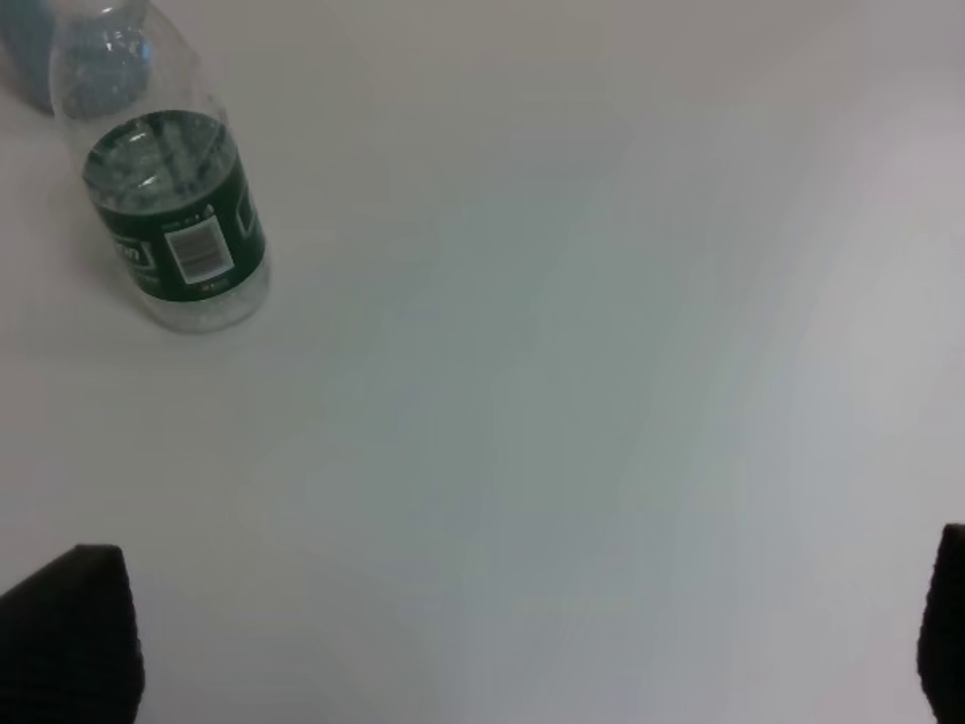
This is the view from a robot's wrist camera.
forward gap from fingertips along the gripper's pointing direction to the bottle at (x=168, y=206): 24.3 cm
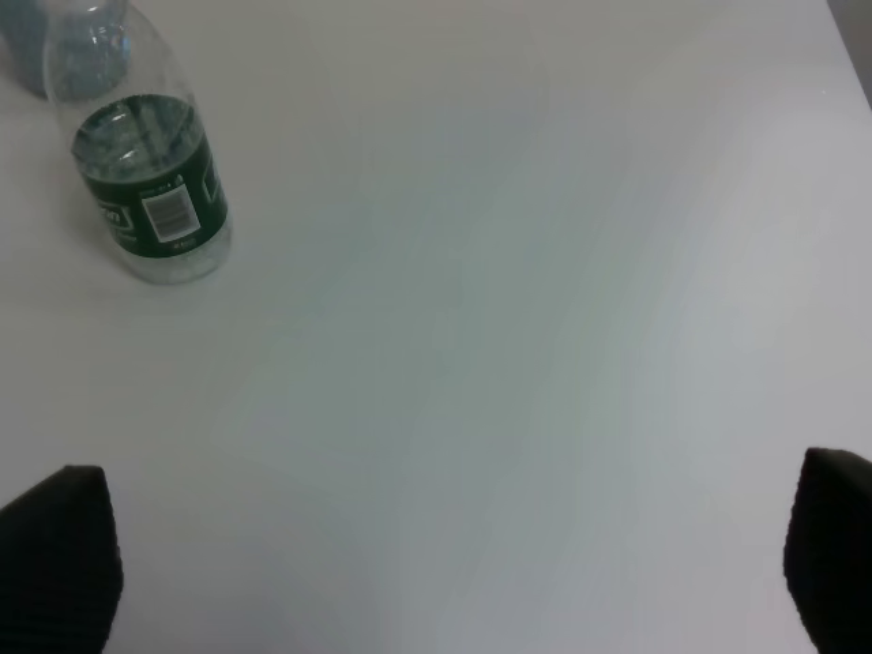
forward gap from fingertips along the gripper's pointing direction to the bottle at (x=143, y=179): 24.3 cm
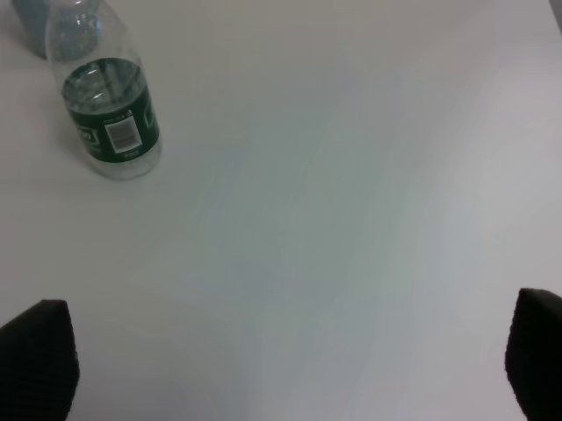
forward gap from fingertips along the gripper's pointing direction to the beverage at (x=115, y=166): 27.4 cm
